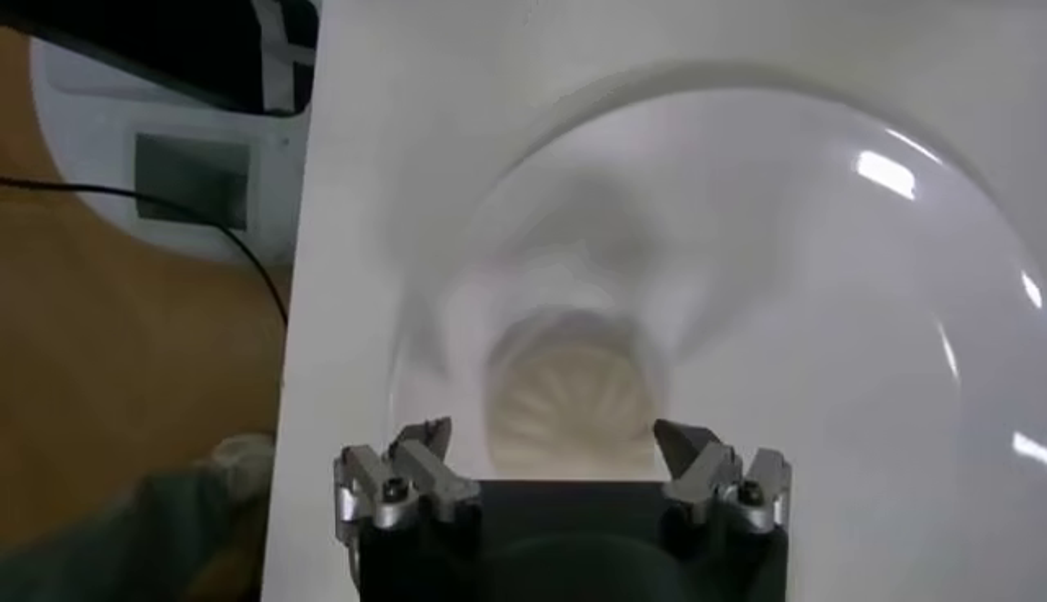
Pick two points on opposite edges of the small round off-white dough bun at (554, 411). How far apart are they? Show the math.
Physical size: about 8.0 cm
Edges: (488, 411), (655, 411)
Size in the image = 655 - 488 = 167 px
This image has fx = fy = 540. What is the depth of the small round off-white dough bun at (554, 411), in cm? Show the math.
Depth = focal length * physical size / size in the image = 540 * 8.0 / 167 = 25.9 cm
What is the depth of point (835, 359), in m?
0.260
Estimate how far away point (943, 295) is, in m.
0.254
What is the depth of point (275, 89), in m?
0.743
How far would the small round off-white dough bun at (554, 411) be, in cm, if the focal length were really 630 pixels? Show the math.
Depth = focal length * physical size / size in the image = 630 * 8.0 / 167 = 30.2 cm
